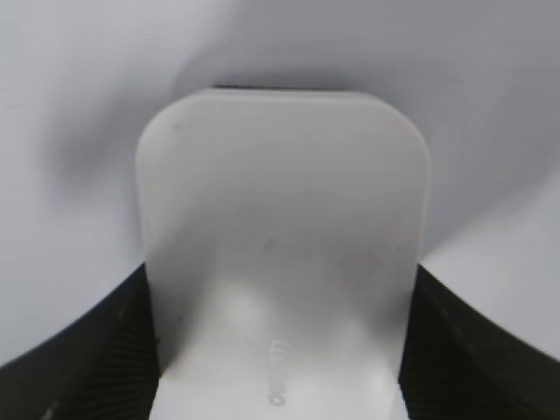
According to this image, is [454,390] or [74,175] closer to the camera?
[454,390]

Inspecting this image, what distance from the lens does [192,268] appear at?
10.0 cm

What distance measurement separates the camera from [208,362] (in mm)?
109

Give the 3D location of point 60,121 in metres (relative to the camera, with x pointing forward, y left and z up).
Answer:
(0.121, 0.062, 0.020)

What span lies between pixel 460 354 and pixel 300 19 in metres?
0.084

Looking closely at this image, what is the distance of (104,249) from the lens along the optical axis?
0.140 m

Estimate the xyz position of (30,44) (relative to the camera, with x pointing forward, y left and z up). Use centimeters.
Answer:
(11.1, 6.5, 3.9)

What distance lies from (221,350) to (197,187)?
0.042 metres

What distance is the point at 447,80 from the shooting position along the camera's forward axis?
4.61 inches

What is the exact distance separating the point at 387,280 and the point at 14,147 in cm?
10.9

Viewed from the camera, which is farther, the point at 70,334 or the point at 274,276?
the point at 274,276

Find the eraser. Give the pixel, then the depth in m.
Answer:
(280, 227), 0.099 m

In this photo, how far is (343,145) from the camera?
0.301ft

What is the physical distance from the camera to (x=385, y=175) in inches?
3.69

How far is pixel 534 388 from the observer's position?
62 millimetres

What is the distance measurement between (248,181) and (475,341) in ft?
0.178

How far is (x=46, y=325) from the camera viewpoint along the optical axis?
0.507 ft
